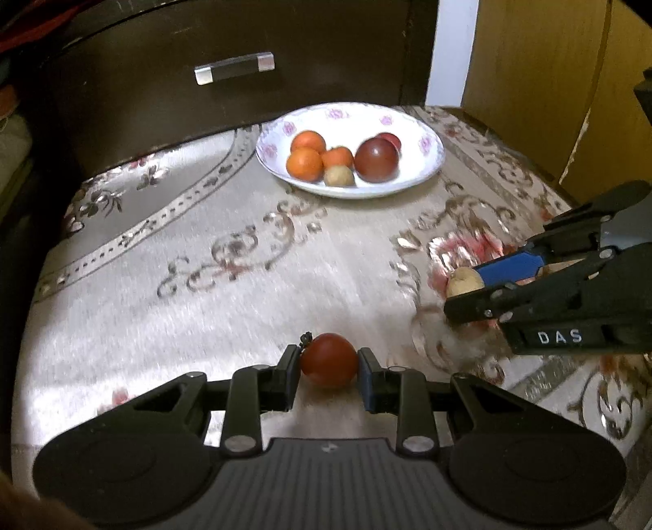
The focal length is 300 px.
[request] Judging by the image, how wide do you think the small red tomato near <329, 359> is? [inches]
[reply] 1.1in.
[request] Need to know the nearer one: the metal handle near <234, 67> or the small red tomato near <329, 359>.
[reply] The small red tomato.
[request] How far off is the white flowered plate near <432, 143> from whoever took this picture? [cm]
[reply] 26.8cm.
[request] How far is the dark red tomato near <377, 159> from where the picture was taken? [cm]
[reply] 23.9cm.
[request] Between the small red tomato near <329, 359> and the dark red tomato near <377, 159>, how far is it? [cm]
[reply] 17.7cm.
